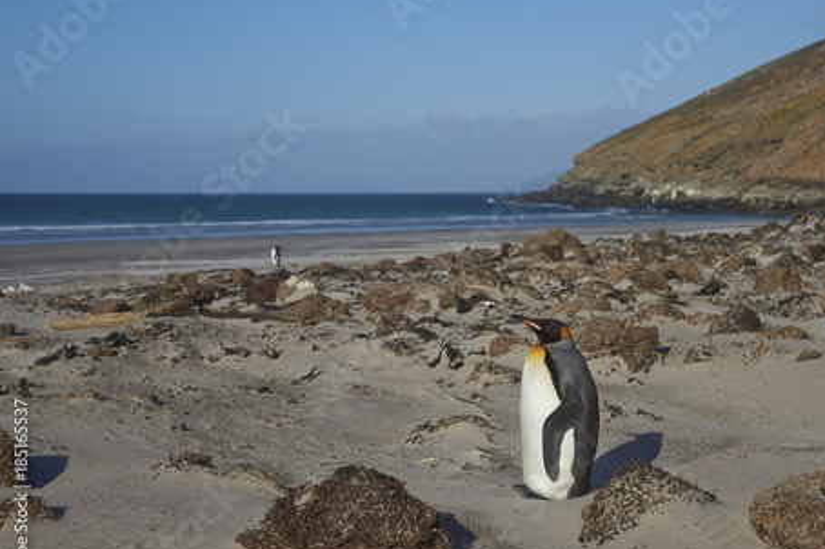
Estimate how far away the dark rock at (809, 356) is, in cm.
935.2
